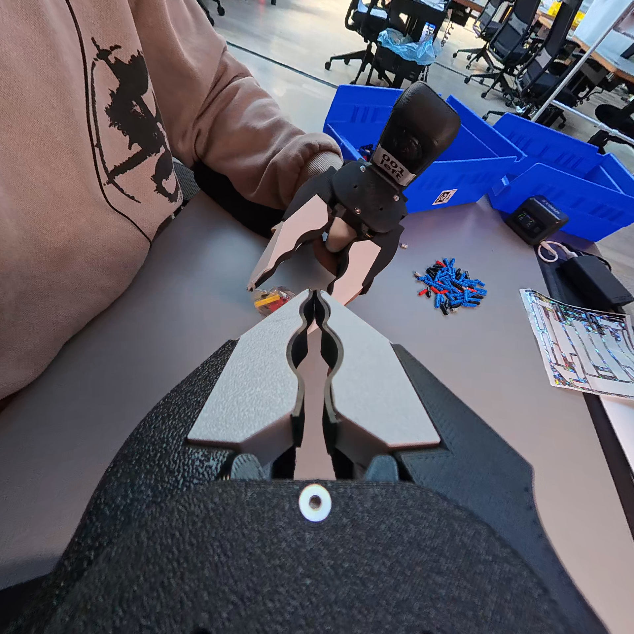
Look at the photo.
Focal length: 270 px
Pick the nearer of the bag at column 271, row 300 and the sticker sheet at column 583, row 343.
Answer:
the bag
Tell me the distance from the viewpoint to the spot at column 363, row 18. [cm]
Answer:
221.1 centimeters
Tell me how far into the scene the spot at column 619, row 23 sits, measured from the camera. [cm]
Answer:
174.0 centimeters
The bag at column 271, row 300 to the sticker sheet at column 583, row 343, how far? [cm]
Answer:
48.1 centimeters
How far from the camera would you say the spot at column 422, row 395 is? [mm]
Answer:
76 millimeters
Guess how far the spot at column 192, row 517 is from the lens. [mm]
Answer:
48 millimeters
